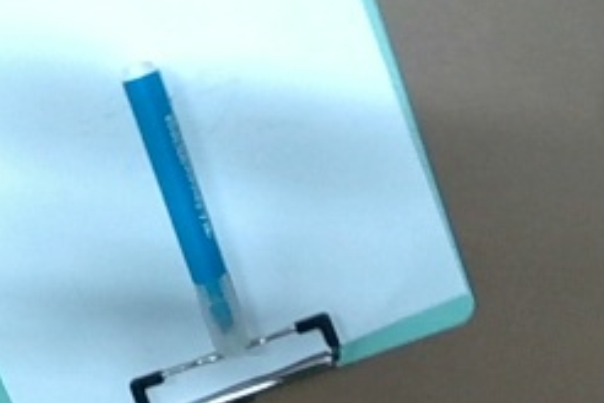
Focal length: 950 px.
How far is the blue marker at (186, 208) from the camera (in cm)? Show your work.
Actual span ≈ 13.4 cm
Edges: (137, 67), (237, 353)
Span in pixels = √((237 - 137)² + (353 - 67)²) = 303 px
Depth = focal length · actual span / span in pixels = 950 · 13.4 / 303 = 42.0 cm
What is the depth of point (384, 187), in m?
0.41
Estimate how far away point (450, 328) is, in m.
0.43
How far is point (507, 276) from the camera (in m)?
0.42
